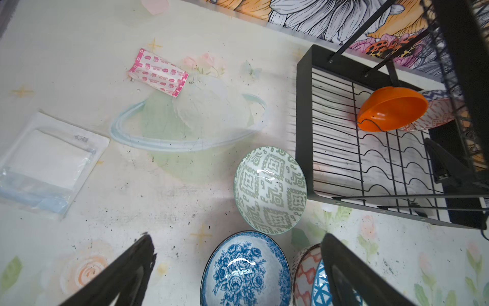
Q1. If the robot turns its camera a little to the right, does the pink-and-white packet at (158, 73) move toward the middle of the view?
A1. No.

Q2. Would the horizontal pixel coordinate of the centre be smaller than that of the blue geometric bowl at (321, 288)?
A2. Yes.

